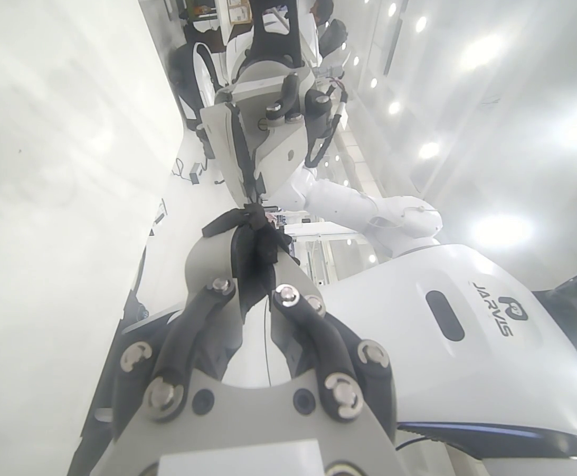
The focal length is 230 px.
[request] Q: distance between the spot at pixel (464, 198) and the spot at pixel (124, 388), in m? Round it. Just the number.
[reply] 5.32
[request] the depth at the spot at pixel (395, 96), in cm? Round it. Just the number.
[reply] 524
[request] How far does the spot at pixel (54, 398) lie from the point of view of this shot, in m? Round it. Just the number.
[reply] 0.22
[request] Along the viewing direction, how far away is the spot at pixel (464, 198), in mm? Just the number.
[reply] 4412
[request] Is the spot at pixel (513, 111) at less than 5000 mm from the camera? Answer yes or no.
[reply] Yes.
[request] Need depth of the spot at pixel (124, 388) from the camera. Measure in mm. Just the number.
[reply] 61
